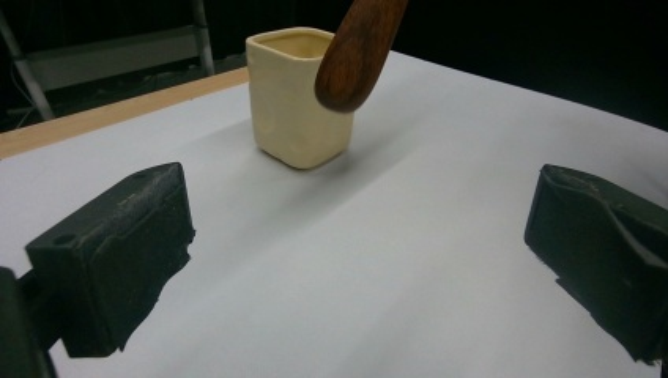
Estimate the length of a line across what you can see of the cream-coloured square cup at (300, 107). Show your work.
Physical size ~ 13.3 cm
Edge pixels: (291, 29), (308, 167)
Apparent size = sqrt((308 - 291)**2 + (167 - 29)**2) = 139 px
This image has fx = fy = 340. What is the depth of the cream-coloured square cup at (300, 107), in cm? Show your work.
Depth = focal length * physical size / apparent size = 340 * 13.3 / 139 = 32.5 cm
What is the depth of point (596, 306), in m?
0.067
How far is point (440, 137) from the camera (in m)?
0.408
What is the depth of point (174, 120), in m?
0.400
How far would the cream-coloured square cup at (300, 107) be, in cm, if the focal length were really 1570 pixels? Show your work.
Depth = focal length * physical size / apparent size = 1570 * 13.3 / 139 = 150.2 cm
